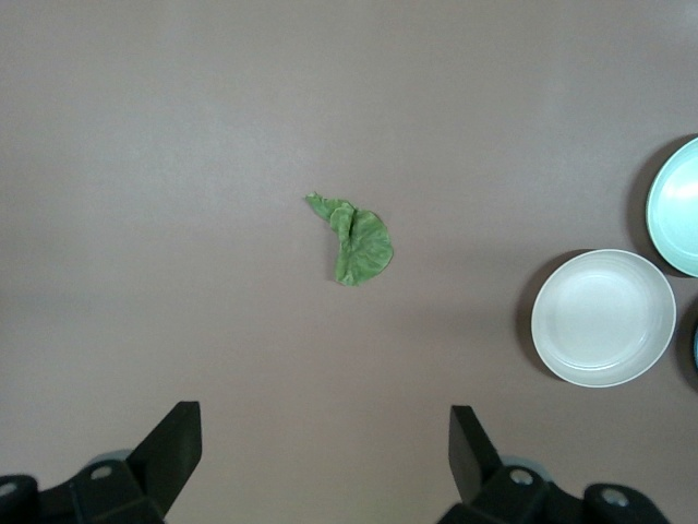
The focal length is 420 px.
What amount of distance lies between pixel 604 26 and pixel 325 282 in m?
0.506

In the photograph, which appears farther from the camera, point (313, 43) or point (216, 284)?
point (216, 284)

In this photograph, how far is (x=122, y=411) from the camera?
0.653 meters

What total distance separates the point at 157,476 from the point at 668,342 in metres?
0.690

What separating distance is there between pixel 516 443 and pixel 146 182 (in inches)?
26.40

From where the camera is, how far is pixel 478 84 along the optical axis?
56.6 centimetres

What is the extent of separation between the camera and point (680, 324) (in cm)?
60.8

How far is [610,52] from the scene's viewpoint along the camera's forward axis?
0.556m

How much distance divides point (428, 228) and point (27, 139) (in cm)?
58.0

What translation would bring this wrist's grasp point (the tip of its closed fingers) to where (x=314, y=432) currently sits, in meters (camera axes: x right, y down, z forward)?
(-0.048, 0.194, 0.486)

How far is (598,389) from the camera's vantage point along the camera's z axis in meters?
0.626

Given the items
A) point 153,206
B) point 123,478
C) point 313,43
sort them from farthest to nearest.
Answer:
point 153,206, point 313,43, point 123,478

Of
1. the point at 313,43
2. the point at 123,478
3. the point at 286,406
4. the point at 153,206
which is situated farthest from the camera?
the point at 286,406

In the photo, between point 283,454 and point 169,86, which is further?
point 283,454

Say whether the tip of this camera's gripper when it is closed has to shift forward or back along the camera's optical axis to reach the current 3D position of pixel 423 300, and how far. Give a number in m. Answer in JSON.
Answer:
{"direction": "forward", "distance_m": 0.449}

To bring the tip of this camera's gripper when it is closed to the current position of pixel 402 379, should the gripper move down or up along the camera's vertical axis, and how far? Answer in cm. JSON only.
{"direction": "down", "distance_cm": 10.6}

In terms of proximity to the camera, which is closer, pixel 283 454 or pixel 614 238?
pixel 614 238

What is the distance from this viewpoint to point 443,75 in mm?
566

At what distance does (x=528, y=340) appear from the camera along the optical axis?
2.028 feet

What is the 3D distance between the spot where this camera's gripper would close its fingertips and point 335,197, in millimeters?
459

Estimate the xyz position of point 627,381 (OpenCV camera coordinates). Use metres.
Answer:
(0.409, 0.171, 0.623)

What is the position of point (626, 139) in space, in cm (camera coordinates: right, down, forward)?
(37.4, -17.4, 57.2)

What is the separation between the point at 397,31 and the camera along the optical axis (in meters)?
0.559

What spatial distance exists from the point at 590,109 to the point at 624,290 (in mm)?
256

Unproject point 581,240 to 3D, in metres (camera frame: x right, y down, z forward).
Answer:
(0.324, -0.037, 0.594)

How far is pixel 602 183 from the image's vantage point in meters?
0.581

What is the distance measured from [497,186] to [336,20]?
312mm
